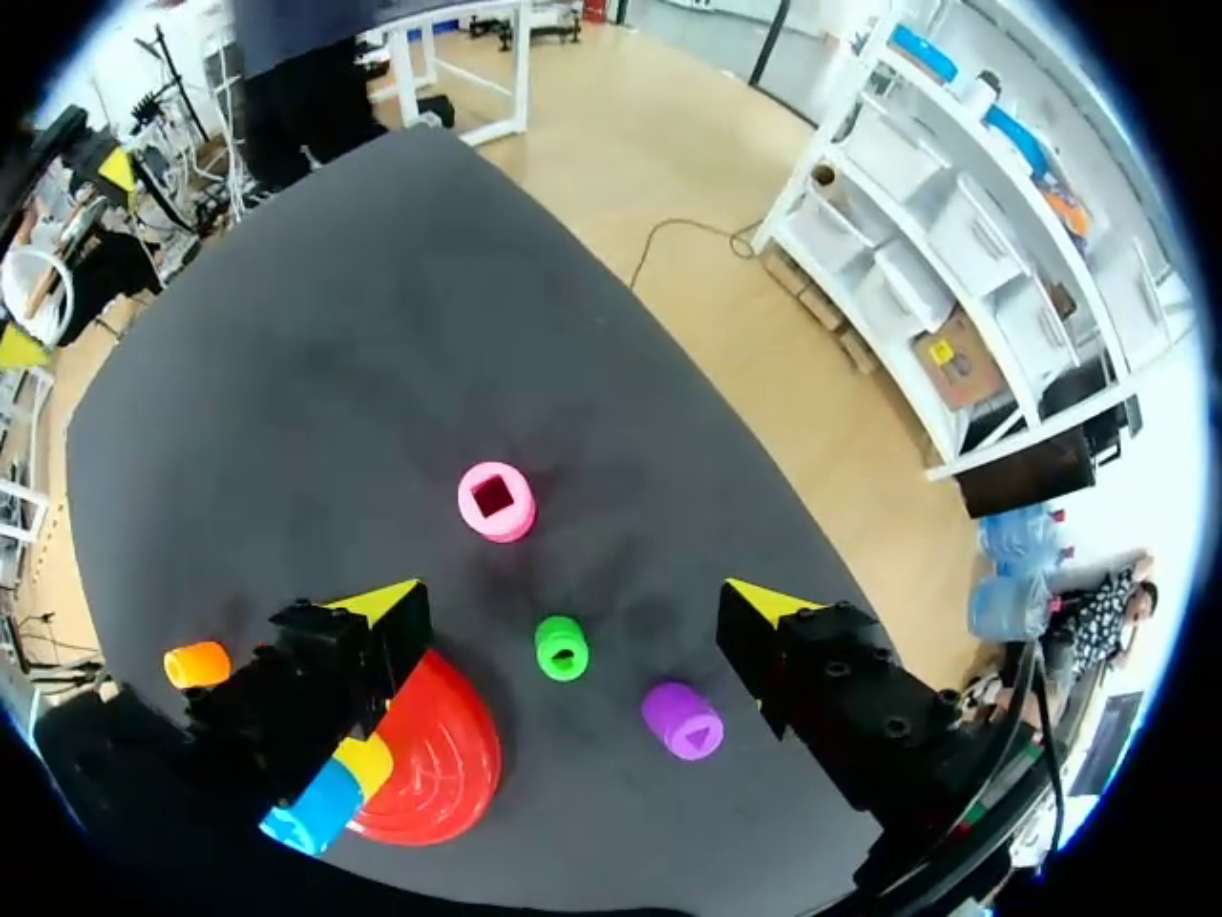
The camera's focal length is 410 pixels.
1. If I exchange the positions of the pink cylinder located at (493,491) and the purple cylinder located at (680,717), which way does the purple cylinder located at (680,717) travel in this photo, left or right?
left
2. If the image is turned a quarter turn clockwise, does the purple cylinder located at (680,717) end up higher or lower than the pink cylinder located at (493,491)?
lower
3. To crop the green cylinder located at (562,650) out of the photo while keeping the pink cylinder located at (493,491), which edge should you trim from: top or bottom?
bottom
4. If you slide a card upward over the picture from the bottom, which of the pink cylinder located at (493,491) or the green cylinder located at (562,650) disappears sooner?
the green cylinder
